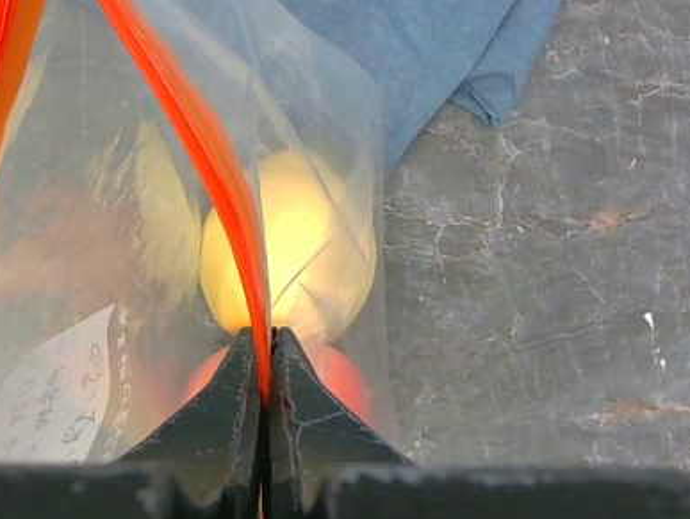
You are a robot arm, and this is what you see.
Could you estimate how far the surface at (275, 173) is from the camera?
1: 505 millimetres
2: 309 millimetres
2
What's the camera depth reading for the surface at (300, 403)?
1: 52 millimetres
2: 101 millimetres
2
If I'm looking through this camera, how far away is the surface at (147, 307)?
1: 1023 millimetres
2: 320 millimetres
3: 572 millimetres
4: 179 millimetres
2
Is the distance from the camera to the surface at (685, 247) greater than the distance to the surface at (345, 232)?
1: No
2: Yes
2
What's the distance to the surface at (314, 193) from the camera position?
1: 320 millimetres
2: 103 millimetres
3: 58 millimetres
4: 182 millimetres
1
